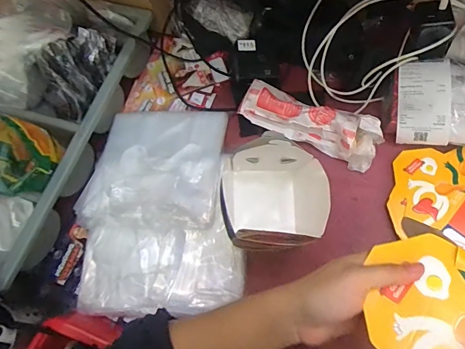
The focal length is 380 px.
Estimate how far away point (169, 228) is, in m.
0.579
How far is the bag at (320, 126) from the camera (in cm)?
63.5
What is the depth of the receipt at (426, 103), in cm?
61.6
